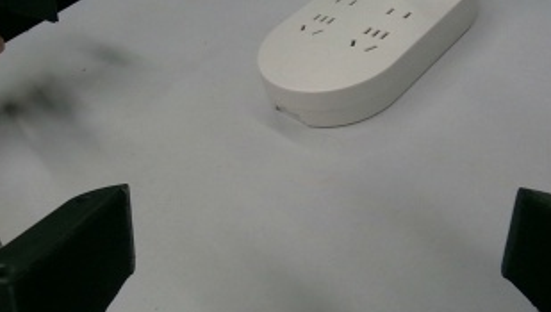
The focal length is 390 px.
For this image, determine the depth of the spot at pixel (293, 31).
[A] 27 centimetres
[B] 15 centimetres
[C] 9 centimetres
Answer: A
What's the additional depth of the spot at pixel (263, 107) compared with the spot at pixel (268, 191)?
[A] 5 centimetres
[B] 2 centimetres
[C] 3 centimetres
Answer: A
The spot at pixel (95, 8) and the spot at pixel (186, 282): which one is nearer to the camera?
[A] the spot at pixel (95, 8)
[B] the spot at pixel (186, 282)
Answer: B
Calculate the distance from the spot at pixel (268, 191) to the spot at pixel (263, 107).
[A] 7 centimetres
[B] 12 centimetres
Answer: A
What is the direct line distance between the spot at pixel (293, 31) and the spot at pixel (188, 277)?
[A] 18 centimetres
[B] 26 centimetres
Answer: A
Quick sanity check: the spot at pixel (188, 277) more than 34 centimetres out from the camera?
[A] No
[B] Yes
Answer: A
